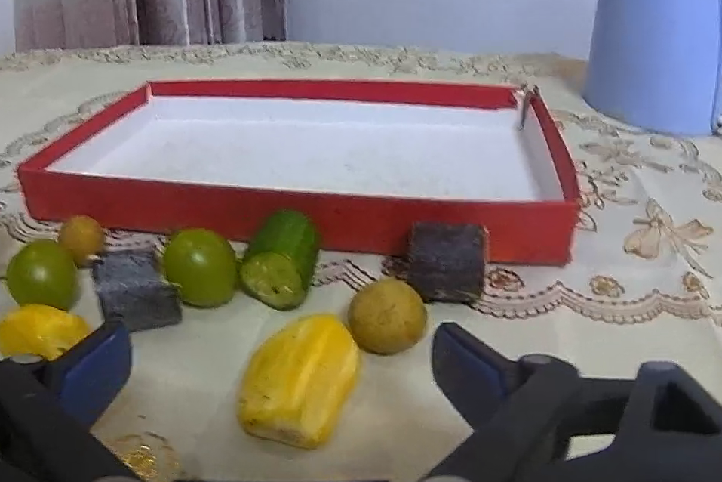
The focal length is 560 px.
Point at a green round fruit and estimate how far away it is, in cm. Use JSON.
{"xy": [200, 264], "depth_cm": 23.7}
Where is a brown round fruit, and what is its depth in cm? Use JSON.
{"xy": [385, 316], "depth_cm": 20.6}
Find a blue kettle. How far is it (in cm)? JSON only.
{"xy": [675, 15], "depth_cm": 38.2}
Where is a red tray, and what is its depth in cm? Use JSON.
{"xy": [348, 224], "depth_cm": 26.8}
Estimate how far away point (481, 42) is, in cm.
120.8
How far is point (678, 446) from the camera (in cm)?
5.5
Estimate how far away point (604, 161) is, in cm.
36.3
